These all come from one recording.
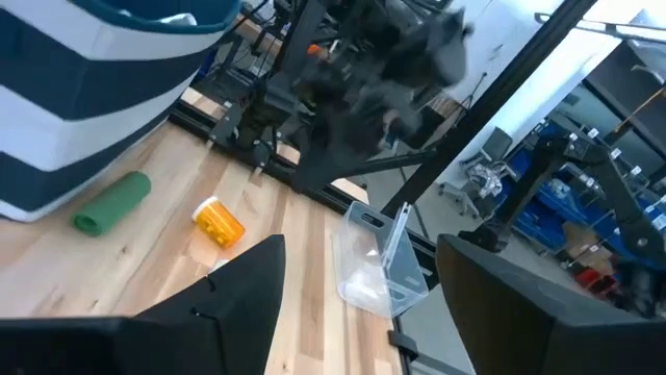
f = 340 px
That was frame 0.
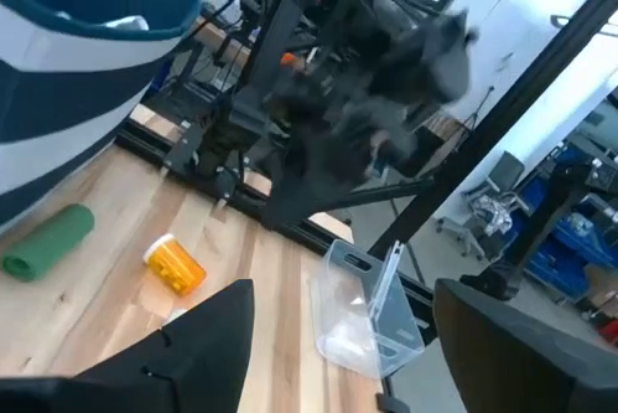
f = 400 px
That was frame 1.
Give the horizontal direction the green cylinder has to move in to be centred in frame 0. right
